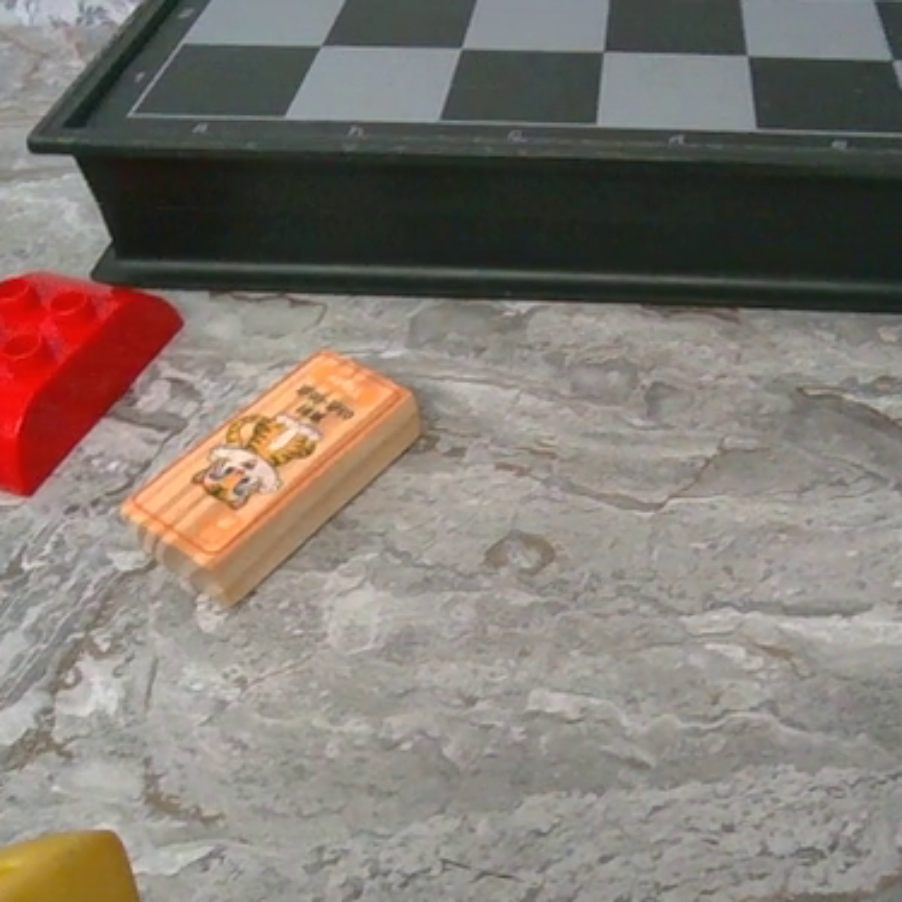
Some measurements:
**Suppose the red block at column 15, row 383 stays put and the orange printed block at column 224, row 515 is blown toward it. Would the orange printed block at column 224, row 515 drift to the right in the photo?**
no

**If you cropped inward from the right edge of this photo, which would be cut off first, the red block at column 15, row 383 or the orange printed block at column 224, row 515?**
the orange printed block

